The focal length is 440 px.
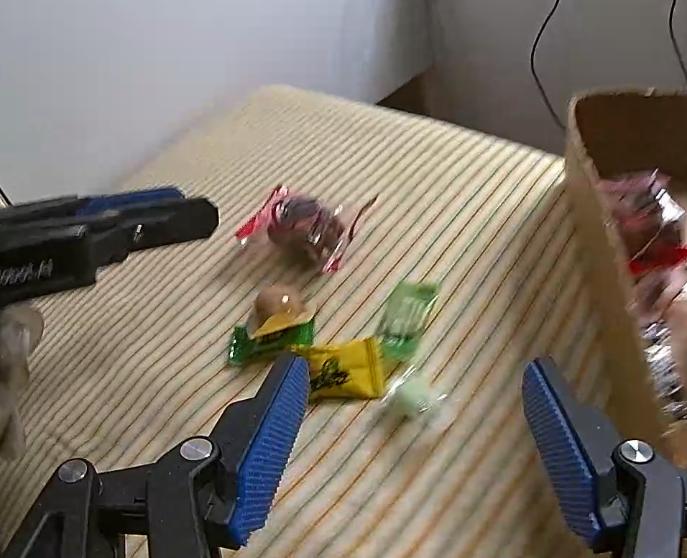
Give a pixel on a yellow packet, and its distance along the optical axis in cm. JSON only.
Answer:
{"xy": [348, 376], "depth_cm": 19.9}

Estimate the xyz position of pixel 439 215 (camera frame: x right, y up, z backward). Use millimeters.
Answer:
(57, 38, -258)

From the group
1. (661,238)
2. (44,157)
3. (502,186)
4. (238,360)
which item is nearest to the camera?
(661,238)

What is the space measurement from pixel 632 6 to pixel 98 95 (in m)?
0.579

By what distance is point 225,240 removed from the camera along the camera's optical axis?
292mm

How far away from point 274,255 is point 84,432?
0.164 metres

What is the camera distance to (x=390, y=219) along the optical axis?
0.266 m

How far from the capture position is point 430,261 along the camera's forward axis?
0.782ft

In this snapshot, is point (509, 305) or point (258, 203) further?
point (258, 203)

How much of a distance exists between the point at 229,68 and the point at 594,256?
417 millimetres

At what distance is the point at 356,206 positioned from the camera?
281mm

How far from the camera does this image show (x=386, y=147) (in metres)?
0.314

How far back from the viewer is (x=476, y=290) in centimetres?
21.9

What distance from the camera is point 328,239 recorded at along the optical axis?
238mm

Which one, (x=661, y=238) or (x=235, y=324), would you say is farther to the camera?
(x=235, y=324)

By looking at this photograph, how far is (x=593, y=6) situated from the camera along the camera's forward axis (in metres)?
0.387

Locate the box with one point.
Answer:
(582, 229)

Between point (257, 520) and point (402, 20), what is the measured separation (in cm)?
65.3

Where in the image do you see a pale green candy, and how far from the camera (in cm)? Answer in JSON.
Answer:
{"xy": [413, 394], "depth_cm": 18.2}

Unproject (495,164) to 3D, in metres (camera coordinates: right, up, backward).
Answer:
(0.100, 0.076, -0.275)
